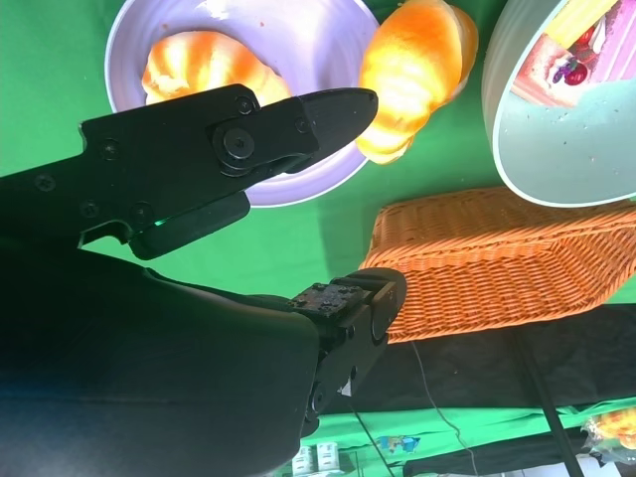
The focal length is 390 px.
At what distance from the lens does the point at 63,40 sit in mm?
249

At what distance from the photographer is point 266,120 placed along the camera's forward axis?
0.09 m

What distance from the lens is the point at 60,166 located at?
0.207 ft

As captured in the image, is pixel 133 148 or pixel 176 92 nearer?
pixel 133 148

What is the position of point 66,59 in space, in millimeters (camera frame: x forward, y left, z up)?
(257, 174, 121)

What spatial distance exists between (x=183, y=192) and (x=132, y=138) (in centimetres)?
1.3

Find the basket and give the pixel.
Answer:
[508,253]

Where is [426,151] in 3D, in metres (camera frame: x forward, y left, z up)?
(0.350, -0.093, 0.078)

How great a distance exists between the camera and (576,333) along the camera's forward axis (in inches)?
33.14

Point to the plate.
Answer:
(298,180)

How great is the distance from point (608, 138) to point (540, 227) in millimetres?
83

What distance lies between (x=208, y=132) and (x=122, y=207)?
0.074 feet

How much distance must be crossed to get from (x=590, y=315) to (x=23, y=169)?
103.0 cm

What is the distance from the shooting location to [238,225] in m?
0.40

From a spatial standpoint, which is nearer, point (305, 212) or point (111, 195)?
point (111, 195)

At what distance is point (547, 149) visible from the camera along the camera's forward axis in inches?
11.96

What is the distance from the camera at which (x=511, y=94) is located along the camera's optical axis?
0.29m

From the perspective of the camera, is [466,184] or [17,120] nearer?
[17,120]

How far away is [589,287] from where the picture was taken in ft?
1.44

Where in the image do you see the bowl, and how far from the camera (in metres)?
(556, 138), 0.307 metres
